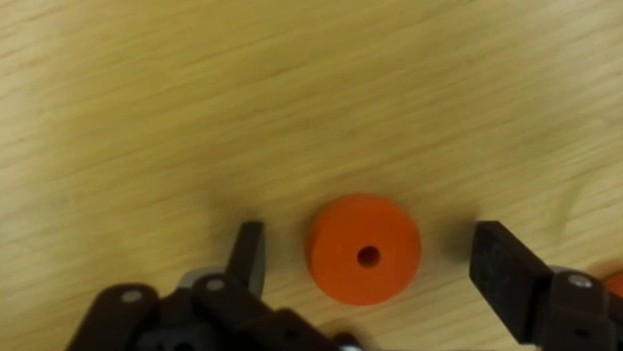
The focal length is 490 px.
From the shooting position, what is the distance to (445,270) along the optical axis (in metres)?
0.174

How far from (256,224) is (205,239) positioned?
0.069 ft

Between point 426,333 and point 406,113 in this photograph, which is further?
point 426,333

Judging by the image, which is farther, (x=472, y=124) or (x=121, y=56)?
(x=472, y=124)

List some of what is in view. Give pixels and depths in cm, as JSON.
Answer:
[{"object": "flat orange disc", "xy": [364, 249], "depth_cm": 16.1}]

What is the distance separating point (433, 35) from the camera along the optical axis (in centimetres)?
15.3

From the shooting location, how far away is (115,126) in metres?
0.146

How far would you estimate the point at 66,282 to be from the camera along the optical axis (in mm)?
156

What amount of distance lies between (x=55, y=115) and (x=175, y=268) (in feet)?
0.199

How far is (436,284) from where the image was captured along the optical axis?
176 millimetres

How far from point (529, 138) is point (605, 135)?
0.026m

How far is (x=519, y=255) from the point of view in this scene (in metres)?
0.142

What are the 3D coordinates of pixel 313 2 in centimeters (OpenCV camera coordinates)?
(0.0, -5.1, 14.5)

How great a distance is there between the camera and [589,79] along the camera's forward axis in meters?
0.164

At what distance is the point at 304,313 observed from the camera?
17.1 centimetres

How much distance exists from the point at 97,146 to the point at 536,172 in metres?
0.143

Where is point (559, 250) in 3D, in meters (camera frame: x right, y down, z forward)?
(0.087, 0.026, 0.179)
